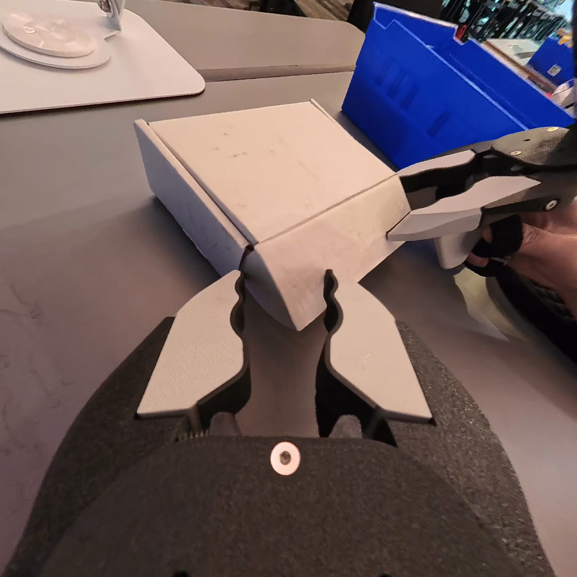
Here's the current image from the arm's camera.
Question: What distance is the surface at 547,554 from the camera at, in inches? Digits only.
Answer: 6

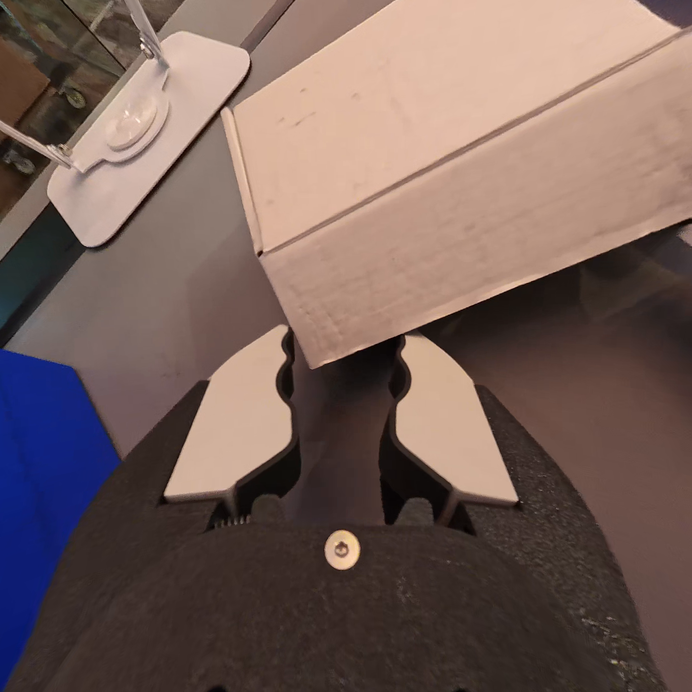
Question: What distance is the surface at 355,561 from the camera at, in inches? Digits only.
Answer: 2

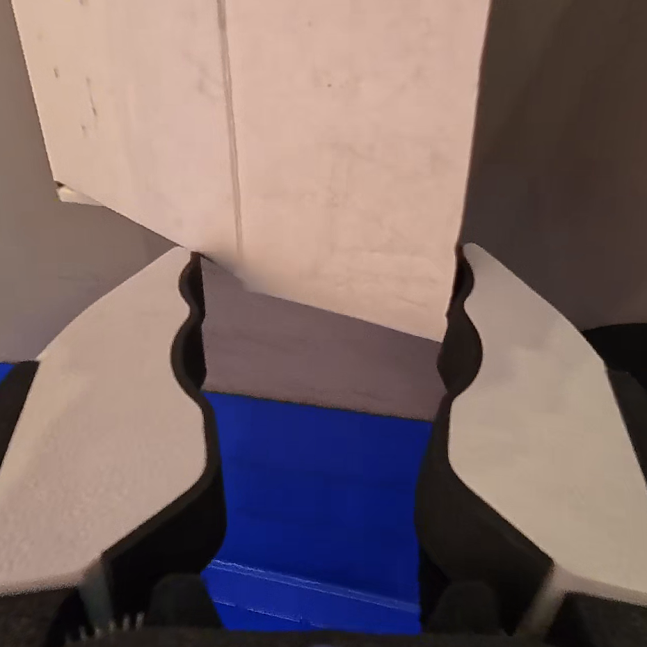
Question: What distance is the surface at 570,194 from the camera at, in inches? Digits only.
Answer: 8

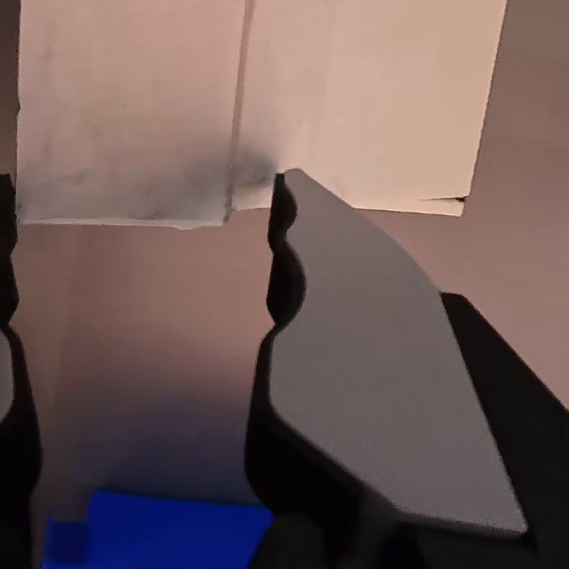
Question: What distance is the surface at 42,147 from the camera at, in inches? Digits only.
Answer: 5

